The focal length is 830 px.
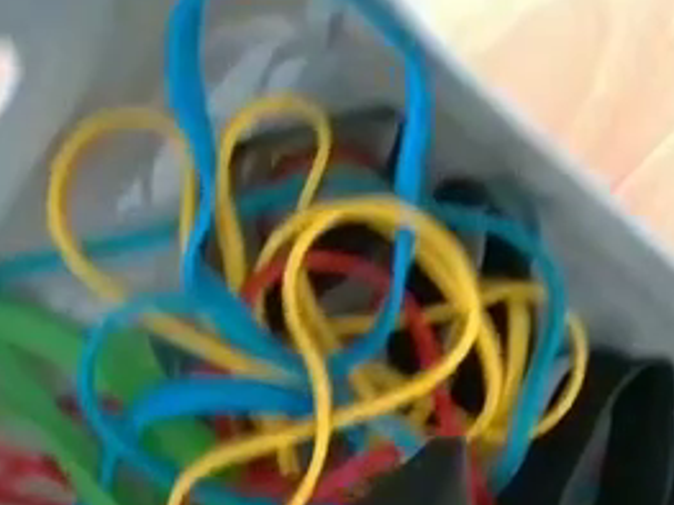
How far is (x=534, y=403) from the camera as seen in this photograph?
0.151 metres

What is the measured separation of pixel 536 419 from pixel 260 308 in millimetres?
56

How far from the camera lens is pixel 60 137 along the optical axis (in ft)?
0.496

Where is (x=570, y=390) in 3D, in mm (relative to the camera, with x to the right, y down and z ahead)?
(45, 27, 154)

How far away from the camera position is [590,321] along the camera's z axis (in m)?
0.175

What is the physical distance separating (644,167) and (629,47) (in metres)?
0.026

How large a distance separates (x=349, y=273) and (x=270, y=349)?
0.064 feet

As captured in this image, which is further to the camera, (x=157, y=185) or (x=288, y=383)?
(x=157, y=185)

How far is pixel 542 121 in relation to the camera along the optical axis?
17.5cm

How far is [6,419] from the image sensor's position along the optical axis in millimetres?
172

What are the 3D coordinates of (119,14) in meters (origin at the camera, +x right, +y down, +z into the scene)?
(-0.032, -0.035, 0.135)

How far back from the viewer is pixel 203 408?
14.9cm

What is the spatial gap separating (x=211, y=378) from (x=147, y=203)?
39 millimetres

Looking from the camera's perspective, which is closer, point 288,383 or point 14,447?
point 288,383

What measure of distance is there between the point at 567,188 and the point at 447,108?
0.095ft

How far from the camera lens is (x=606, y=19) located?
0.172 meters

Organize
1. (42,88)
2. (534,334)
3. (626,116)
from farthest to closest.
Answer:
(626,116), (534,334), (42,88)

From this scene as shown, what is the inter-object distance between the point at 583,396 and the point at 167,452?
0.079m

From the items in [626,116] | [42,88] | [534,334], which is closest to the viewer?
[42,88]

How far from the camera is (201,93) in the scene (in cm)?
13.3

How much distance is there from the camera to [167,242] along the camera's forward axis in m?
0.153

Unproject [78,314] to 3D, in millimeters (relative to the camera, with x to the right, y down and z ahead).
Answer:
(-49, 12, 171)
